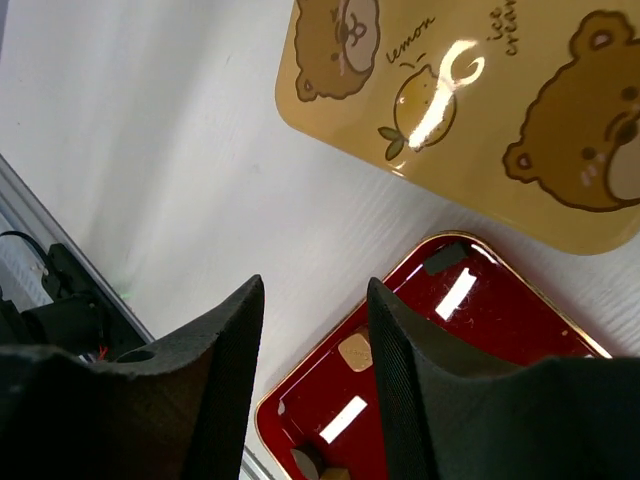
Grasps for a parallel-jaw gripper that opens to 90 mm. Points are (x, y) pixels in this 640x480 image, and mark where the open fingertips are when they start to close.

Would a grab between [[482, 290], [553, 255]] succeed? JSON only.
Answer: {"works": true}

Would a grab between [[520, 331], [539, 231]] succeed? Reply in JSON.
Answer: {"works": true}

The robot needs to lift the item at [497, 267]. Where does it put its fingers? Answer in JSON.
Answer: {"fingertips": [[490, 294], [513, 225]]}

